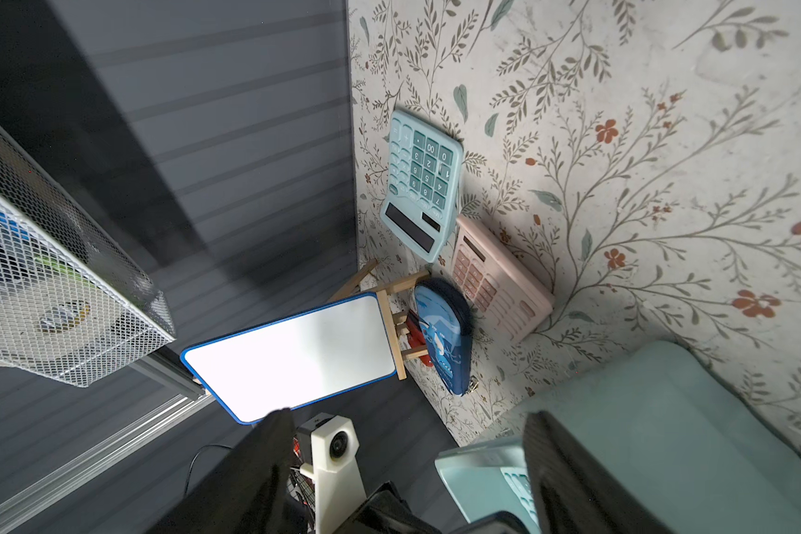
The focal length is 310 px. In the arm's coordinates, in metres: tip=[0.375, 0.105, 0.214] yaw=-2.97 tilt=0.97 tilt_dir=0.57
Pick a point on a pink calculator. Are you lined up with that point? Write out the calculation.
Pink calculator: at (501, 287)
Going straight down, the gripper lands at: (708, 177)
Offset right in the image ≈ -0.087 m
Offset up in the image ≈ -0.160 m
Image right, in the arm's axes = (cos(yaw), sin(yaw)) = (cos(-2.97), sin(-2.97)) = (-0.985, -0.171)
Image up, in the arm's axes = (-sin(yaw), cos(yaw)) = (0.171, -0.985)
Move = offset right × image right + offset up × image up = -0.087 × (-0.985, -0.171) + (-0.160) × (0.171, -0.985) = (0.058, 0.172) m
Goal = tip + move = (0.375, 0.105) + (0.058, 0.172) = (0.433, 0.277) m
Distance to move = √(0.058² + 0.172²) = 0.182 m
Lined up (within 0.02 m)? 0.182 ≥ 0.02, so no
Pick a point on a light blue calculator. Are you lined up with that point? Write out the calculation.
Light blue calculator: at (426, 155)
Going straight down, the gripper lands at: (708, 177)
Offset right in the image ≈ -0.226 m
Offset up in the image ≈ -0.082 m, after correcting for the viewing angle (in raw pixels, the point is above the landing spot)
Image right, in the arm's axes = (cos(yaw), sin(yaw)) = (cos(-2.97), sin(-2.97)) = (-0.985, -0.171)
Image up, in the arm's axes = (-sin(yaw), cos(yaw)) = (0.171, -0.985)
Move = offset right × image right + offset up × image up = -0.226 × (-0.985, -0.171) + (-0.082) × (0.171, -0.985) = (0.209, 0.119) m
Goal = tip + move = (0.375, 0.105) + (0.209, 0.119) = (0.584, 0.224) m
Distance to move = √(0.209² + 0.119²) = 0.241 m
Lined up (within 0.02 m)? 0.241 ≥ 0.02, so no
